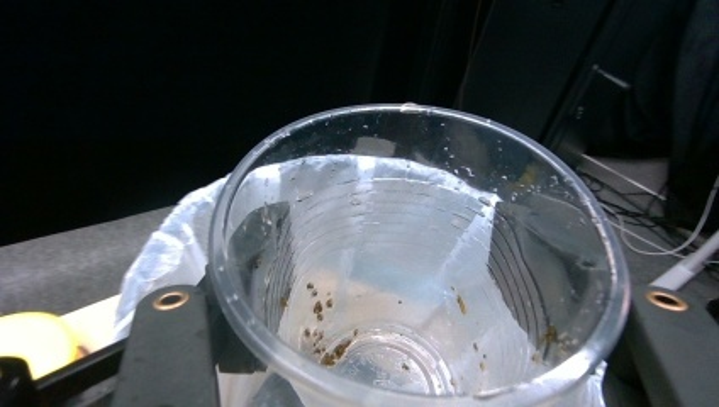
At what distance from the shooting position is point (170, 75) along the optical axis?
2.909 ft

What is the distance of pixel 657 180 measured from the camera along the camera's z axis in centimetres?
184.9

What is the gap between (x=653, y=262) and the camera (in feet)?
5.195

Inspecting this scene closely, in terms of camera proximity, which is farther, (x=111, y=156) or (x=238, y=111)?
(x=238, y=111)

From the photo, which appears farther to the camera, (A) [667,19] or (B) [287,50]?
(A) [667,19]

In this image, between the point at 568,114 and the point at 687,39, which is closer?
the point at 568,114

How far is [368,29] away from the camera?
1144 mm

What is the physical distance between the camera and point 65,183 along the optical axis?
89.2 cm

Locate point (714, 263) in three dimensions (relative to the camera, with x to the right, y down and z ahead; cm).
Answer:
(152.8, 25.3, 156.8)

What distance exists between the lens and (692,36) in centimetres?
149.5

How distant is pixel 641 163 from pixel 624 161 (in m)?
0.078

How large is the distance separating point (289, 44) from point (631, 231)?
176.7 centimetres

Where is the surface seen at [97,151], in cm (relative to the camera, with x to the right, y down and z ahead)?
(-63.6, -12.9, 89.2)

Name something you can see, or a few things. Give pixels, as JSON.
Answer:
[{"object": "cup", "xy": [414, 255]}]

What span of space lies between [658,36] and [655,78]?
0.188 metres

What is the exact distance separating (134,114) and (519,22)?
1.167 metres

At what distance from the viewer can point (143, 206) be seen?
1048 mm

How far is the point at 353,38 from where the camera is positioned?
112.6 cm
